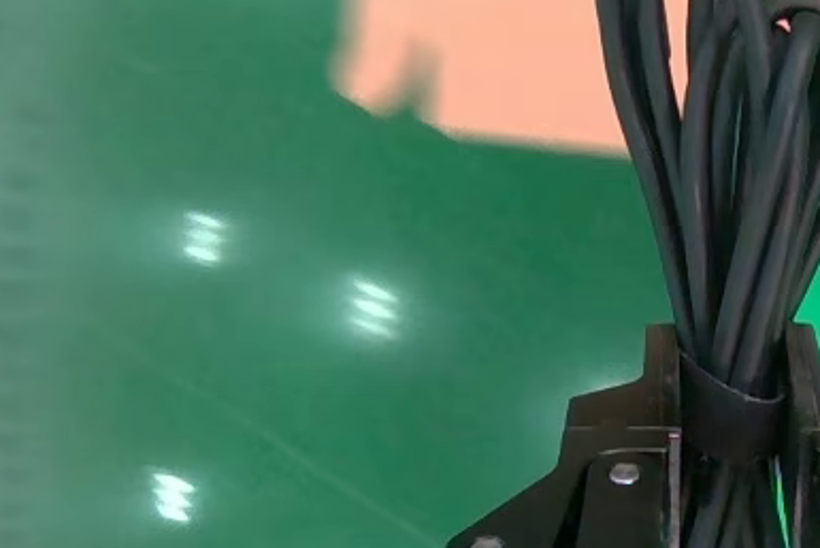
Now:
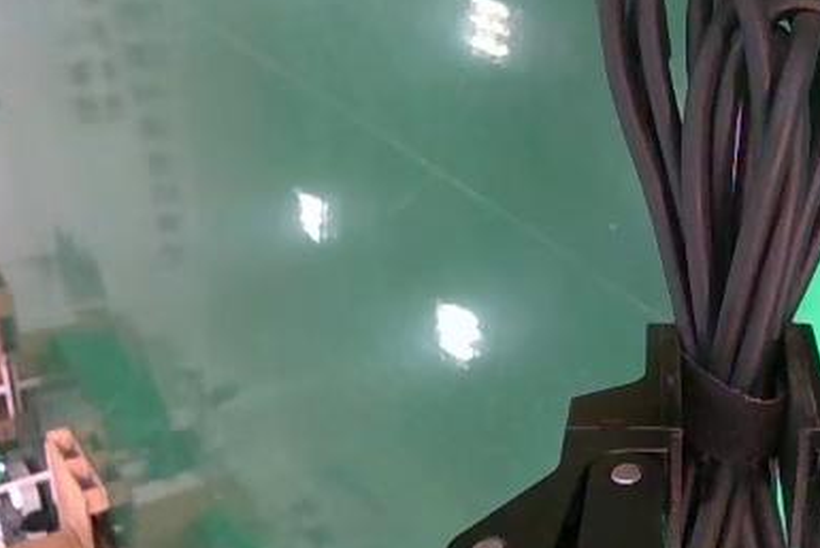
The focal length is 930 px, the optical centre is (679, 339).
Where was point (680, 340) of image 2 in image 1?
on the gripper
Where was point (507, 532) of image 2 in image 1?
on the gripper
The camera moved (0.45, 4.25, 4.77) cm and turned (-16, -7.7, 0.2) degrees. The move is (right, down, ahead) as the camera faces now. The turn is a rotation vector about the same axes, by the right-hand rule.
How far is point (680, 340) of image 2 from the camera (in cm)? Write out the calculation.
In image 1: it moves with the camera, so can't triangulate
Estimated depth: about 15.8 cm
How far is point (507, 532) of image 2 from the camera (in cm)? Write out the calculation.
In image 1: it moves with the camera, so can't triangulate
Estimated depth: about 11.3 cm
